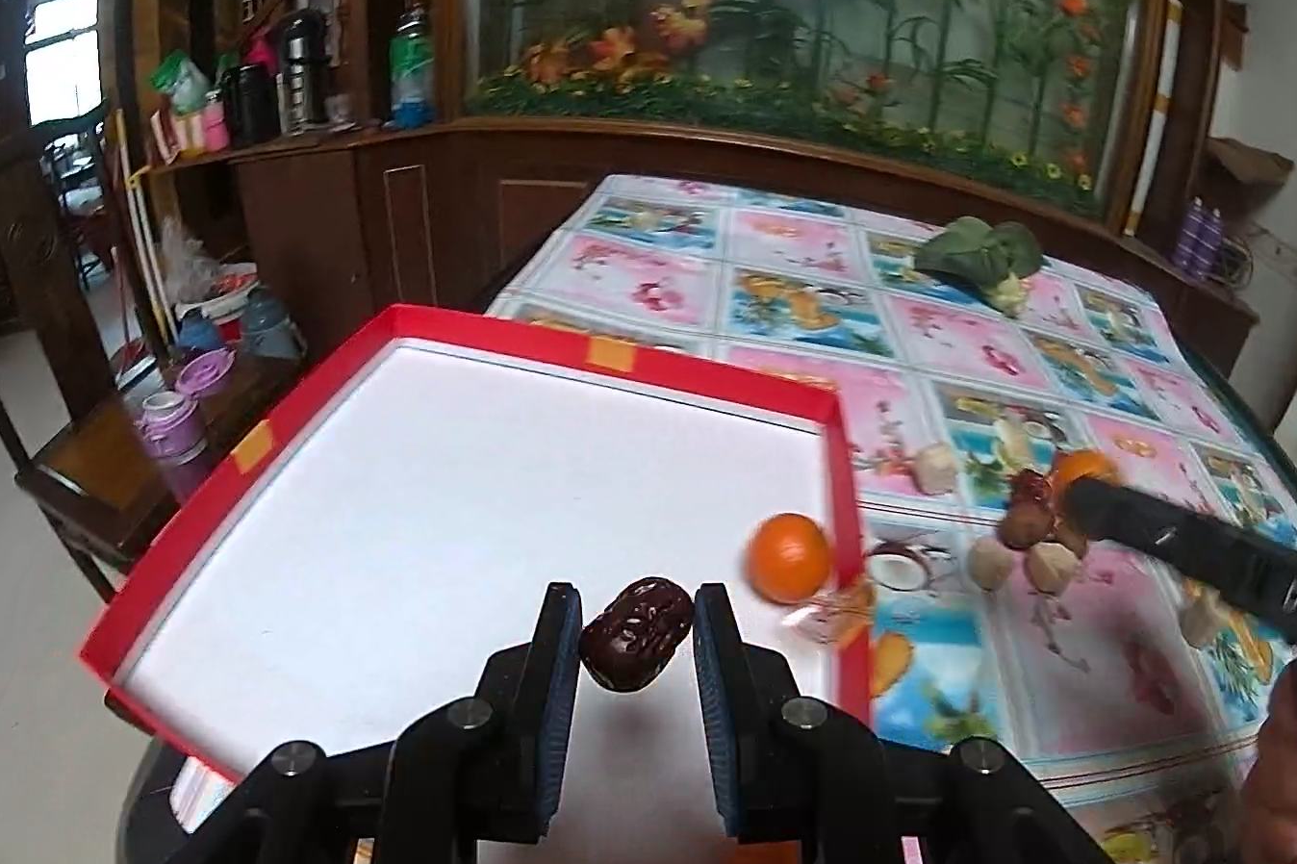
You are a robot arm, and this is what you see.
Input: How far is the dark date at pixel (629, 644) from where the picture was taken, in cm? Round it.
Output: 11
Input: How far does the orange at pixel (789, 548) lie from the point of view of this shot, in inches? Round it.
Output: 8
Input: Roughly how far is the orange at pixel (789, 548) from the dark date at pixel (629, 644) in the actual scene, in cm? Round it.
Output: 11
